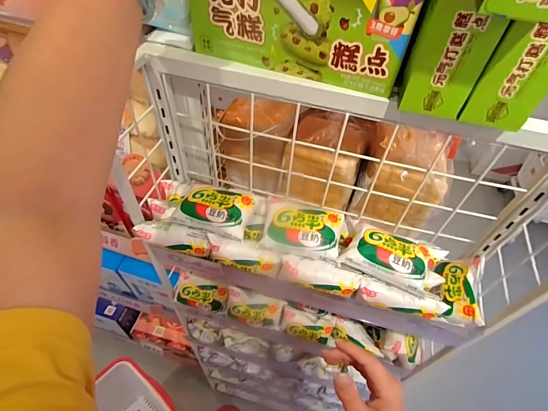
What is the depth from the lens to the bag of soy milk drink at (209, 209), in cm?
42.2
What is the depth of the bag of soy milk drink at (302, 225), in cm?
41.0
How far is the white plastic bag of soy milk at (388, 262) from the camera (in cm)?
38.7
